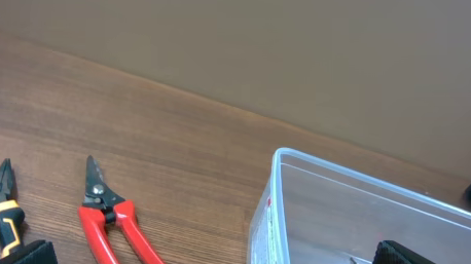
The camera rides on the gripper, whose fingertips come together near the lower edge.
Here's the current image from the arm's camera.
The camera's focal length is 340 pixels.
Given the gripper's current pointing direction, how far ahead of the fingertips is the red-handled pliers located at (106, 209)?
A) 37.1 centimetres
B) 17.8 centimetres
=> B) 17.8 centimetres
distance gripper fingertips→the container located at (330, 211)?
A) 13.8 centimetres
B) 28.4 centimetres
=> B) 28.4 centimetres
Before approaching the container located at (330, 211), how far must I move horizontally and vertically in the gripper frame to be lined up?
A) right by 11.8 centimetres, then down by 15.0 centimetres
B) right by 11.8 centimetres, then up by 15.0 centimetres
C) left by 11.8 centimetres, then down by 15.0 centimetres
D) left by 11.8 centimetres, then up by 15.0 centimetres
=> A) right by 11.8 centimetres, then down by 15.0 centimetres
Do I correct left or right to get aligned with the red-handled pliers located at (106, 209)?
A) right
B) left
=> B) left
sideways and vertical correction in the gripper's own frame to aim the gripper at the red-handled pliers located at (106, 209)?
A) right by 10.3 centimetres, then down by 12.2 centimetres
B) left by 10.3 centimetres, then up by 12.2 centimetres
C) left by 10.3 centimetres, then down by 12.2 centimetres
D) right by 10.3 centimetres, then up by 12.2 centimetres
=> C) left by 10.3 centimetres, then down by 12.2 centimetres
